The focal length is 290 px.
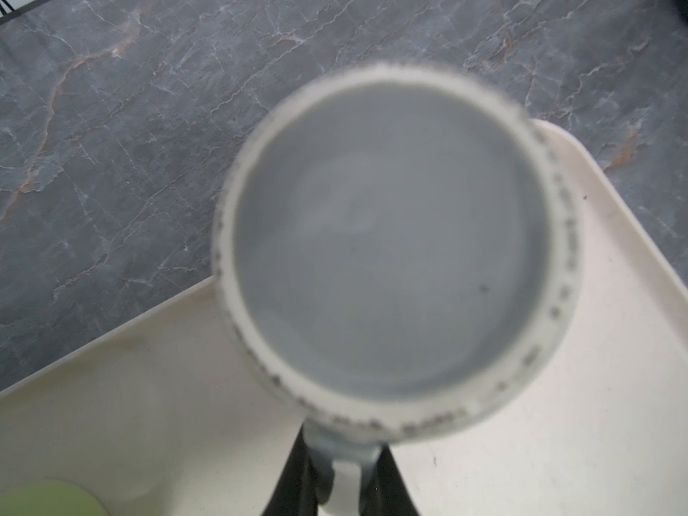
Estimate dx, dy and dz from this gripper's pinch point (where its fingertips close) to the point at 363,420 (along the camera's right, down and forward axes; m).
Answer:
(0.008, 0.004, 0.009)

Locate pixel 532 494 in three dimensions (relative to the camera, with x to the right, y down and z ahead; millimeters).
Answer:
(84, 99, 128)

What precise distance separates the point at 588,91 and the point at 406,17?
0.12 metres

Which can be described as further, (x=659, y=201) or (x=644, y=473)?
(x=659, y=201)

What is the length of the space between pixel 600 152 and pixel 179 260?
0.782 ft

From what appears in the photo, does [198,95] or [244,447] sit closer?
[244,447]

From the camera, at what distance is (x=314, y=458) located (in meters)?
0.07

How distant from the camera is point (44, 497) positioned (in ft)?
0.45

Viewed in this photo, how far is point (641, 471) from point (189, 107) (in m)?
0.29

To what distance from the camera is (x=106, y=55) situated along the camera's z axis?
186mm

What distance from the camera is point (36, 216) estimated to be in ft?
0.54

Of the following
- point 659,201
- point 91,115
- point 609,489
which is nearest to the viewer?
point 609,489

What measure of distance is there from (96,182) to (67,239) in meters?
0.03

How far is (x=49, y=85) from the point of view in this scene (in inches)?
7.19

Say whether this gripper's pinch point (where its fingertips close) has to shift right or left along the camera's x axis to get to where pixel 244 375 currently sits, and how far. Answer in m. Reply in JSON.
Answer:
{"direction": "left", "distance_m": 0.049}

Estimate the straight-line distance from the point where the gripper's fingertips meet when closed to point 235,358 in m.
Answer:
0.07

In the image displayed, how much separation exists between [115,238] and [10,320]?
0.221 ft

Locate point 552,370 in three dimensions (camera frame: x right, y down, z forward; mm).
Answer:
(99, 50, 137)

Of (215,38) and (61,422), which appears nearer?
(61,422)

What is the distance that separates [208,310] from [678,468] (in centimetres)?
22.9

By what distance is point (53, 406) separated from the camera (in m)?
0.14

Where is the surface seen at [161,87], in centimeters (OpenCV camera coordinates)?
(-11.4, -9.9, 17.9)

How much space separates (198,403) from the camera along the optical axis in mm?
141

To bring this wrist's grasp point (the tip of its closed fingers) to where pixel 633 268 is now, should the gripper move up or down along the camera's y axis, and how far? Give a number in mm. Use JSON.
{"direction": "up", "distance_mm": 47}

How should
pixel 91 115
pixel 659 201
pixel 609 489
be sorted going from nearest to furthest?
pixel 609 489
pixel 659 201
pixel 91 115

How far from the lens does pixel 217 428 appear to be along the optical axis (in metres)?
0.14

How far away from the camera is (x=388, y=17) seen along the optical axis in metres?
0.18
